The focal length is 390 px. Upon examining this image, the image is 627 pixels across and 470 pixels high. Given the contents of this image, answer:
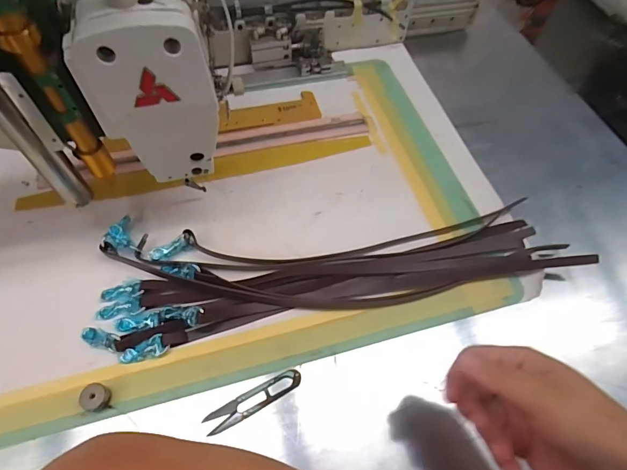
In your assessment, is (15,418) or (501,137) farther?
(501,137)

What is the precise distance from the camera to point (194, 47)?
0.312 meters

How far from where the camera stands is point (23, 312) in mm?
437

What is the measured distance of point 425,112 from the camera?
0.631 meters

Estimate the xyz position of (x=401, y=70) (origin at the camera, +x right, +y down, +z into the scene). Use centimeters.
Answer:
(15.6, -29.1, 68.4)

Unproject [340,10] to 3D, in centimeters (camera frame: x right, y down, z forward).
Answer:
(4.5, -37.1, 63.9)

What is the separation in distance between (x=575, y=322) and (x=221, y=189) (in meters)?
0.475

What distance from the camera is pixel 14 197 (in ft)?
1.660

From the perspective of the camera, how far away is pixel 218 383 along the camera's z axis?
40.1 centimetres

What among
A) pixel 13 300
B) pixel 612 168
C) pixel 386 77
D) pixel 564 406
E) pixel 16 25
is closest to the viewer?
pixel 564 406

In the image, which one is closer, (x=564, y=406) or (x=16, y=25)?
(x=564, y=406)

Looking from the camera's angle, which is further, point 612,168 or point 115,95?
point 612,168

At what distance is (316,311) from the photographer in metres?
0.447

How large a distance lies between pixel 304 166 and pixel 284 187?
47 mm

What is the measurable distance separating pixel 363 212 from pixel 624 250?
330 mm

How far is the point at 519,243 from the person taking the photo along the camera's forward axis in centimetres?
50.4

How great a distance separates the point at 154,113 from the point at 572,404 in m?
0.397

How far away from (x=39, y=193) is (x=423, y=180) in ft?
1.730

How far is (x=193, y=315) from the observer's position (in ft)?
1.340

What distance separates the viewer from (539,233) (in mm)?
516

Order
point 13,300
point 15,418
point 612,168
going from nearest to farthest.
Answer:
point 15,418, point 13,300, point 612,168

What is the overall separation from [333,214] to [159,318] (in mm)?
248

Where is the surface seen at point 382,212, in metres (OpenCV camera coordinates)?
(0.093, -0.031, 0.522)
